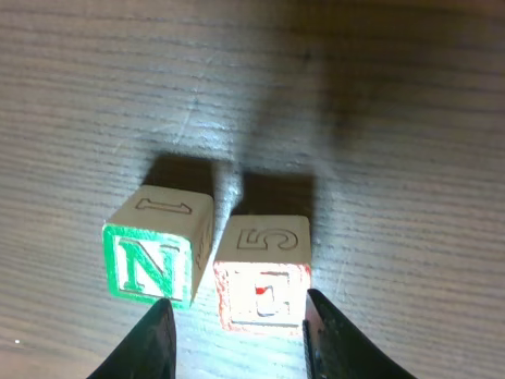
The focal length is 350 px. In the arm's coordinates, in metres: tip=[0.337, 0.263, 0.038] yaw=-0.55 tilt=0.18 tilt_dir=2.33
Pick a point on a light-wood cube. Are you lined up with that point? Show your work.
Light-wood cube: at (159, 230)
Spot straight below the gripper: (238, 286)
Gap right in the image ≈ -0.025 m
Gap up in the image ≈ 0.018 m
Image right, in the arm's axes = (cos(yaw), sin(yaw)) = (cos(-0.55), sin(-0.55)) = (0.853, -0.523)
Image up, in the arm's axes = (-sin(yaw), cos(yaw)) = (0.523, 0.853)
Move = gap right * image right + gap up * image up = -0.025 * (0.853, -0.523) + 0.018 * (0.523, 0.853) = (-0.012, 0.028) m
New position = tip + move = (0.337, 0.263) + (-0.012, 0.028) = (0.325, 0.291) m
Distance to move = sqrt((-0.012)^2 + 0.028^2) = 0.030 m
Lined up (within 0.02 m)? 0.030 >= 0.02, so no
